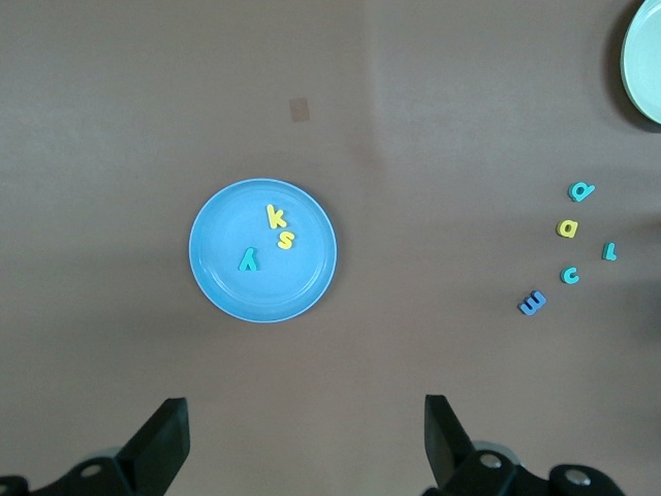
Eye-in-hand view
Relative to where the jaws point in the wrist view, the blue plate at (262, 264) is 1 centimetre up.
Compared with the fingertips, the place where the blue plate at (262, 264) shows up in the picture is higher.
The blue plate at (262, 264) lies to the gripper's left.
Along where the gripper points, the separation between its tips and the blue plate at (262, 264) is 40 centimetres.
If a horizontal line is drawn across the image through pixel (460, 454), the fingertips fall above it.
